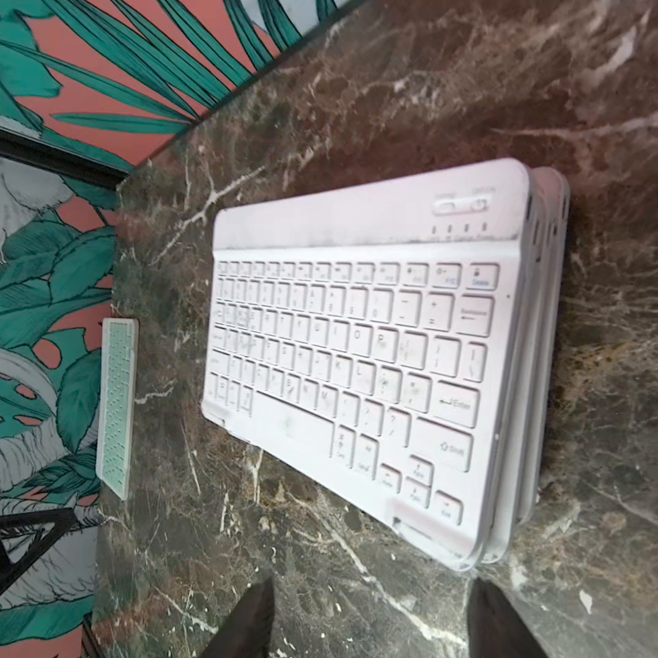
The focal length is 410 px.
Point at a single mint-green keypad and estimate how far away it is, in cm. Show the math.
Location: (115, 404)
Edges: (112, 490), (120, 318)
Span in pixels = √((120 - 112)² + (490 - 318)²) = 172 px
True span ≈ 24.4 cm
Distance = focal length × true span / span in pixels = 410 × 24.4 / 172 = 58.2 cm
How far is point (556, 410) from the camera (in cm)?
19.1
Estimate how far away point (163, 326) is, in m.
0.519
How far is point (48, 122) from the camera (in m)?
0.568
